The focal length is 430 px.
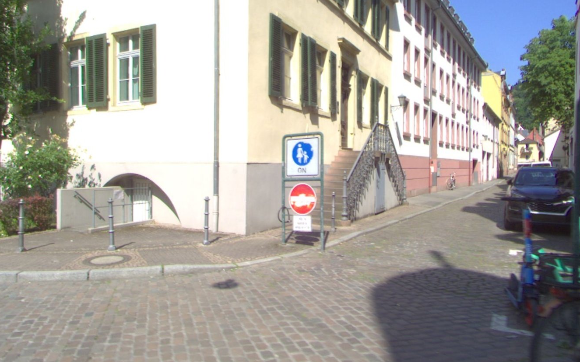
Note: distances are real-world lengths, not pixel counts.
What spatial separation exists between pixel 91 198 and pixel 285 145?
5.01m

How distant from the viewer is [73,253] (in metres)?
7.26

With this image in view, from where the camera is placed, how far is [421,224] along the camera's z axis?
12.6m

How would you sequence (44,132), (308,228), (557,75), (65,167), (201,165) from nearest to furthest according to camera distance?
1. (308,228)
2. (201,165)
3. (65,167)
4. (44,132)
5. (557,75)

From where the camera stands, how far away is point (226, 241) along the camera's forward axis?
28.0 feet

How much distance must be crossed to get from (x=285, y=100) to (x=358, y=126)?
552 cm

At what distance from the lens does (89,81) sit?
11.4 m

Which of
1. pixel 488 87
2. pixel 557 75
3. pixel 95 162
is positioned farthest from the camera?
pixel 488 87

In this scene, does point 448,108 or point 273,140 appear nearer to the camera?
point 273,140

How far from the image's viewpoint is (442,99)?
2867cm

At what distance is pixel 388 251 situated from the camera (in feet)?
27.4

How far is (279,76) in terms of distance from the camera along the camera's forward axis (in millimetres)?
10184

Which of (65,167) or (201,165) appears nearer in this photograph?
(201,165)

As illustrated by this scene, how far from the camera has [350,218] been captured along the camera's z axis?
1163 cm

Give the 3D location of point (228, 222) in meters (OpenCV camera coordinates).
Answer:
(-1.37, 0.87, 9.46)

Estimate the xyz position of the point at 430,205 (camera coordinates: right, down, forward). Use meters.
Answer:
(6.05, 1.00, 18.66)

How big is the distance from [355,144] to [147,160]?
771 cm

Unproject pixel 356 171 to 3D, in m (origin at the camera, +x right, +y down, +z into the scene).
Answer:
(1.94, -0.27, 12.69)

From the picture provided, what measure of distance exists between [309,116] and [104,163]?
224 inches

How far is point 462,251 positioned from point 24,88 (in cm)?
1309

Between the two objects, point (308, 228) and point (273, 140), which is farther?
point (273, 140)

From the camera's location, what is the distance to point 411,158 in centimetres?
2272

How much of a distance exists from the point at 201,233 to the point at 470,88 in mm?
34289
